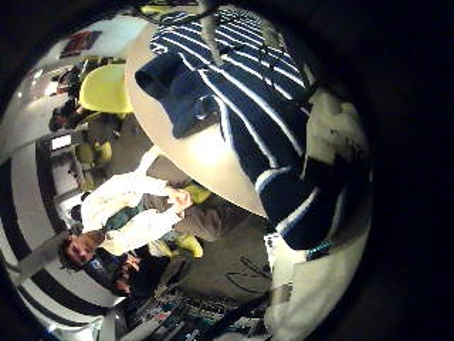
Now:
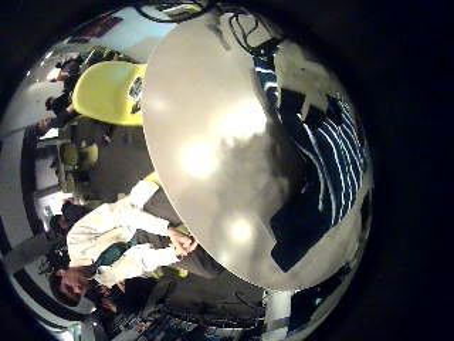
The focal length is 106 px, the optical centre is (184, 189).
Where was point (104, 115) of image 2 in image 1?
[109, 107]
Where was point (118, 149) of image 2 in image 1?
[128, 140]
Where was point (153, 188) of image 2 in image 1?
[154, 156]
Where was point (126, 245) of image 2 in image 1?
[134, 210]
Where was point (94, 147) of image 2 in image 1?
[107, 145]
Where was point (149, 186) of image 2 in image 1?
[150, 156]
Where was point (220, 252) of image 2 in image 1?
[183, 158]
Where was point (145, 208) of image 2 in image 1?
[147, 173]
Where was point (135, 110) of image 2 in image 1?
hidden
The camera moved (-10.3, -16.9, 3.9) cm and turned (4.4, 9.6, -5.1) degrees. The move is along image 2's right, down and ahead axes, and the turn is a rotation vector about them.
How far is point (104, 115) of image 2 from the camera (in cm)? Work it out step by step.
Match in image 1: (109, 107)
Lens distortion: too large to triangulate
Depth ≈ 46.8 cm
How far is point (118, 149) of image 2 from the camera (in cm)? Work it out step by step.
Match in image 1: (128, 140)
Lens distortion: too large to triangulate
Depth ≈ 139.5 cm
